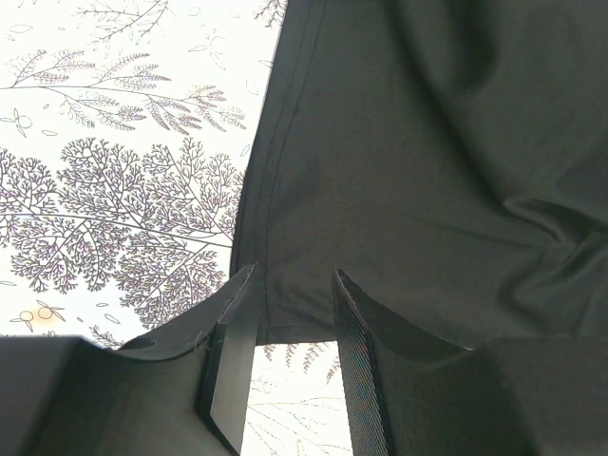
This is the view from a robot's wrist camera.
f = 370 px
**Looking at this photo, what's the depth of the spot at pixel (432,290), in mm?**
239 millimeters.

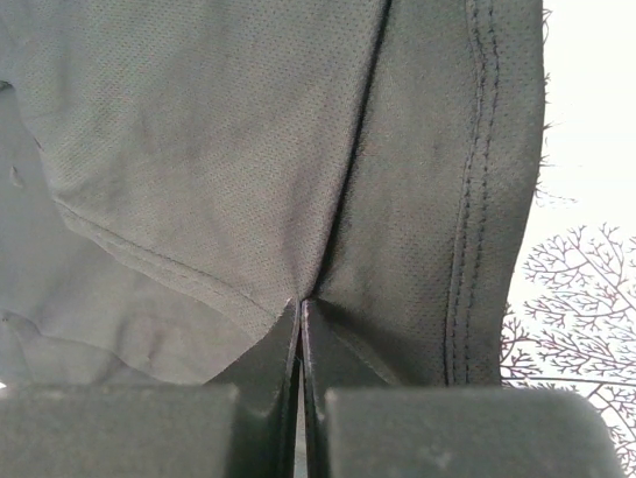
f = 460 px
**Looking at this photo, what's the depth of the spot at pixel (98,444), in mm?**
31 millimeters.

